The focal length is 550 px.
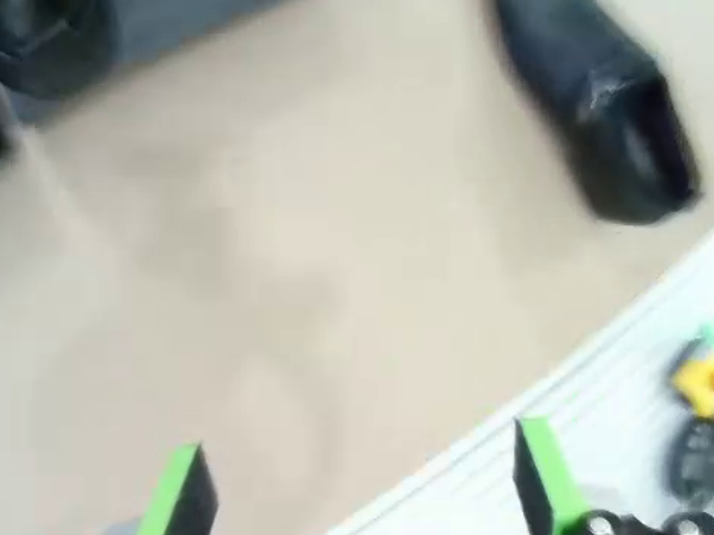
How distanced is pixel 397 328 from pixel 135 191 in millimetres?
213

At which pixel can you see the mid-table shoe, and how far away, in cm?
(595, 98), 36.3 cm

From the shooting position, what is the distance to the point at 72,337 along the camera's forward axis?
0.344 m

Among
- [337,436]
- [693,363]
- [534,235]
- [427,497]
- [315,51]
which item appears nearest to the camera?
[315,51]

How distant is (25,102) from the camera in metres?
0.265

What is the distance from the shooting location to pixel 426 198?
40.9 cm

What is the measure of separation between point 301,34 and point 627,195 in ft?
0.889

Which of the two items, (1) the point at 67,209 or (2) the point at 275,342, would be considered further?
(2) the point at 275,342

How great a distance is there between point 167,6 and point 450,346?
0.314 m

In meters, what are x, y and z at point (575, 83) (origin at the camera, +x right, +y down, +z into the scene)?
(0.160, -0.137, 0.372)

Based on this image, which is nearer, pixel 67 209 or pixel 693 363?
pixel 67 209

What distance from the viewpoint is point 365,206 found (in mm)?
396

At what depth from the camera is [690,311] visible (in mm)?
682

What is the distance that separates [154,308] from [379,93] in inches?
8.64

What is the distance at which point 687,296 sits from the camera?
0.678 meters

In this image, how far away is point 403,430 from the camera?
0.421 metres

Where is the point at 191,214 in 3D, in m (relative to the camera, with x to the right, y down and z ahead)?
(-0.111, -0.036, 0.362)

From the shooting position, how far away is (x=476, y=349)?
0.433 metres
